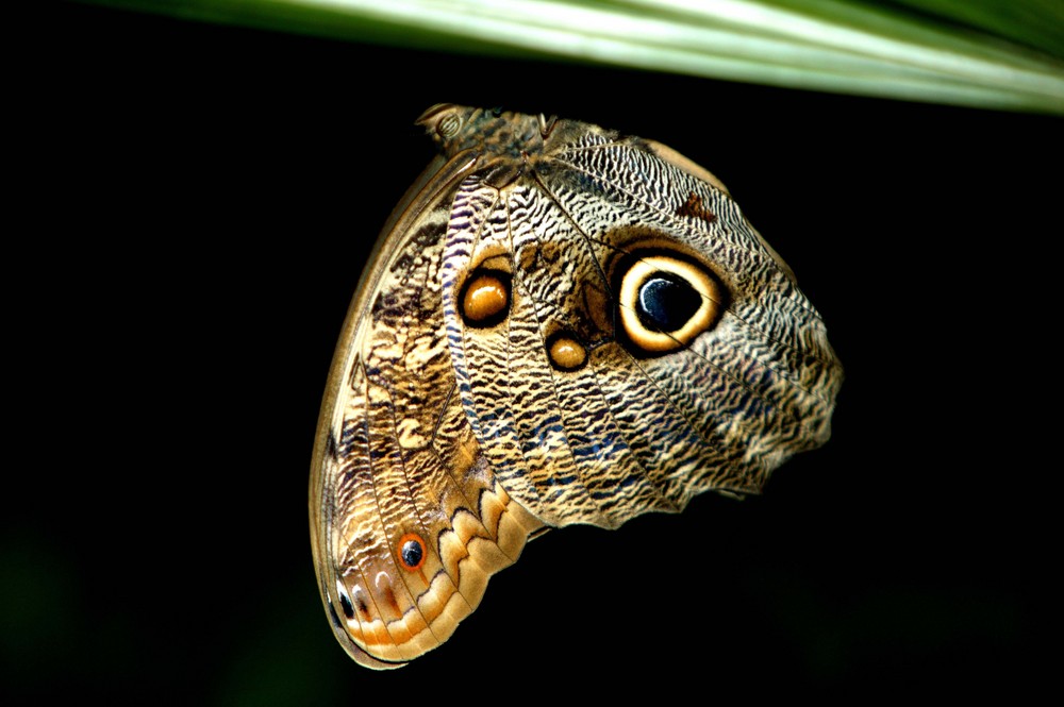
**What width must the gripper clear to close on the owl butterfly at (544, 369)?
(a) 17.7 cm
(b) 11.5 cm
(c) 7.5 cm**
c

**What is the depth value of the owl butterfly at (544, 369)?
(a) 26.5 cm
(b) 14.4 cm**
b

